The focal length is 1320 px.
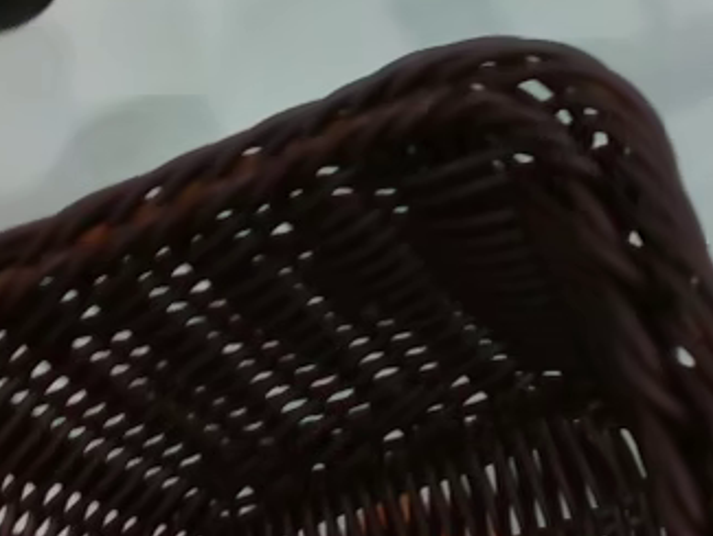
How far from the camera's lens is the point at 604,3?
2.219ft

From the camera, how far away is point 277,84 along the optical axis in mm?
649

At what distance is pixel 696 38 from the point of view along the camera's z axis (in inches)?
25.75

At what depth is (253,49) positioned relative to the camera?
666 millimetres
